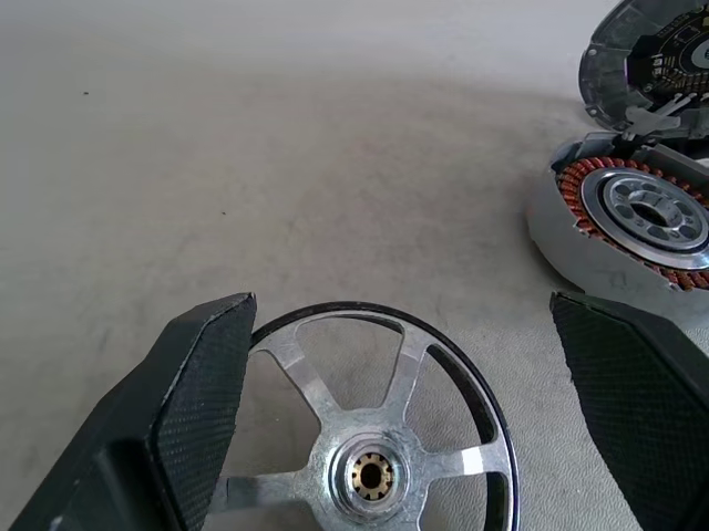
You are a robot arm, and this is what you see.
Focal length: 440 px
Find the depth of the surface at 471,180.
A) 122 millimeters B) 321 millimeters C) 198 millimeters
C) 198 millimeters
Pick the farther one: the spoked rotor at 371,444 or the surface at 352,252.
A) the surface at 352,252 B) the spoked rotor at 371,444
A) the surface at 352,252
Which one is deeper in the image, the surface at 674,363 or the surface at 223,170?
A) the surface at 223,170 B) the surface at 674,363
A) the surface at 223,170
Estimate how far from the lens the surface at 271,206 is.
A) 90 millimeters B) 356 millimeters C) 179 millimeters D) 706 millimeters
C) 179 millimeters
